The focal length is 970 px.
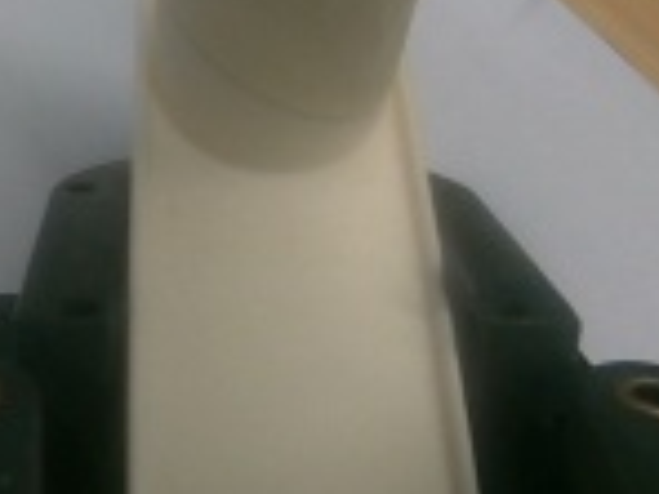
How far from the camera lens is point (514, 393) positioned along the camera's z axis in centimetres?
8.2

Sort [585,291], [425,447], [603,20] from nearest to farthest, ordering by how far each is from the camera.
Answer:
[425,447] → [585,291] → [603,20]

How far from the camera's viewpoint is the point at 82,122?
180mm

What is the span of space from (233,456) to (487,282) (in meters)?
0.028

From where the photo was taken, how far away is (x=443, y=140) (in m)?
0.230

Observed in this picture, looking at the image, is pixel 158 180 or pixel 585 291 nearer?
pixel 158 180

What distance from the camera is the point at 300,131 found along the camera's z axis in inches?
3.81

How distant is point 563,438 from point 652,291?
6.93 inches

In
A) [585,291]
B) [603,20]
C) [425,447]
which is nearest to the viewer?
[425,447]

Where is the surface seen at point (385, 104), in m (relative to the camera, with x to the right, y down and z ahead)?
(0.006, -0.015, 0.107)

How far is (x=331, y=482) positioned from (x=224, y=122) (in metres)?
0.038

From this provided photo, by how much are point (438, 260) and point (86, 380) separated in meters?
0.034

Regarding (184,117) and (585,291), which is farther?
(585,291)

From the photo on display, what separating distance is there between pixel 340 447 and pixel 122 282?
24 mm

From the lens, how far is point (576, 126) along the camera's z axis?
0.260 m

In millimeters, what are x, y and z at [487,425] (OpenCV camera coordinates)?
(13, 15, 83)

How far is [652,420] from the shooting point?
0.241ft

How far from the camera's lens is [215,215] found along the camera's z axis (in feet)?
0.298

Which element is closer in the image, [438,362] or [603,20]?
[438,362]

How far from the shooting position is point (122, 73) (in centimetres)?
19.1

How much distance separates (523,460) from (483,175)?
0.154 m

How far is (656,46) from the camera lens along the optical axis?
1.070ft

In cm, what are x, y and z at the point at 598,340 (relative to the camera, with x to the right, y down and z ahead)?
(5.8, 2.0, 22.4)
